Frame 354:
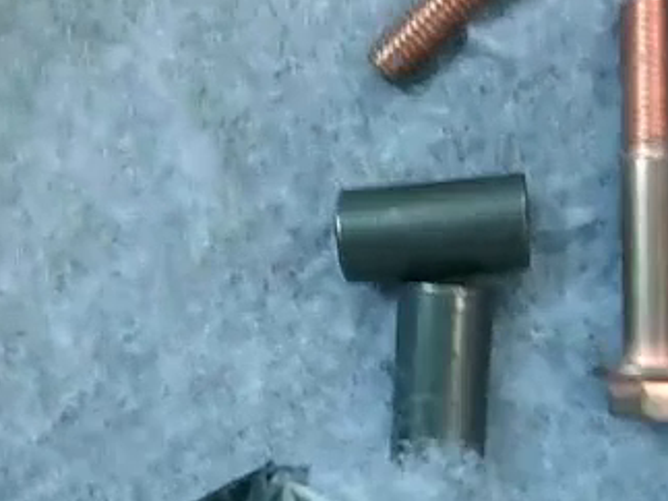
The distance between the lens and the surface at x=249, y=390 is nineteen centimetres.
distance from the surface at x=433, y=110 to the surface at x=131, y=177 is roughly six centimetres
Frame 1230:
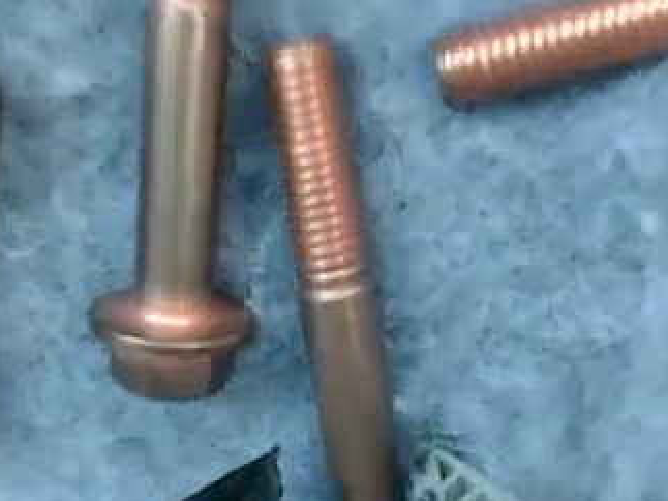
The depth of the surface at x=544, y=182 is twelve centimetres.
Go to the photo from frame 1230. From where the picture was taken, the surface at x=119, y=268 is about twelve centimetres away.
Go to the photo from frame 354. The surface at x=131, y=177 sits twenty centimetres from the camera.
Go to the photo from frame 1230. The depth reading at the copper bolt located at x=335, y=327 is eleven centimetres.
